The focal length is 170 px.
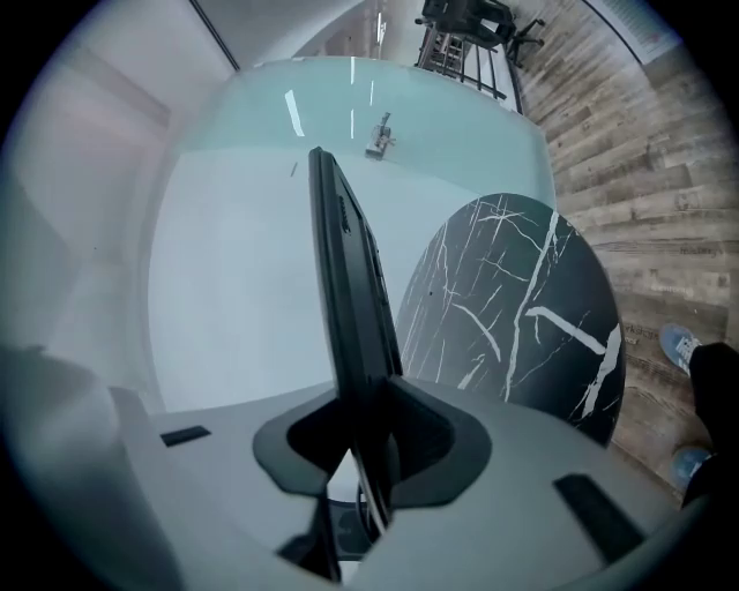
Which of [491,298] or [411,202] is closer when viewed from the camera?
[491,298]

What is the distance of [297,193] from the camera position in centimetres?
75.1

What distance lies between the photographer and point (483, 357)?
8.78 inches

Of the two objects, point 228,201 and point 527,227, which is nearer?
point 527,227

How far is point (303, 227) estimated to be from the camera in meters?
0.77

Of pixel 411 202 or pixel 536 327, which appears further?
pixel 411 202

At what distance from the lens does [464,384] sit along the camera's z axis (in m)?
0.24

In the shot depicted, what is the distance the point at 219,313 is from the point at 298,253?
0.60 m

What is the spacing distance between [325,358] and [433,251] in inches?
28.09

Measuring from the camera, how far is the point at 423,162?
0.63 meters

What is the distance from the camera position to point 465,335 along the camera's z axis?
28.2 cm

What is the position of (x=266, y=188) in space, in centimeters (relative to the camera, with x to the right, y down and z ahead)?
(-56.2, -54.7, 74.1)

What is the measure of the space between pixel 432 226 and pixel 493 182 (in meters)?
0.38

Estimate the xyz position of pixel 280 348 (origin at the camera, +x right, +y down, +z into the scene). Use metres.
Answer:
(-0.497, 0.286, 0.834)

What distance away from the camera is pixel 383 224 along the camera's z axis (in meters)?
0.77

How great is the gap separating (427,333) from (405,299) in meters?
0.33

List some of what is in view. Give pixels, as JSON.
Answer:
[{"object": "keyboard", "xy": [341, 242]}]

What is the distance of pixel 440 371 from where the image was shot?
1.074 feet
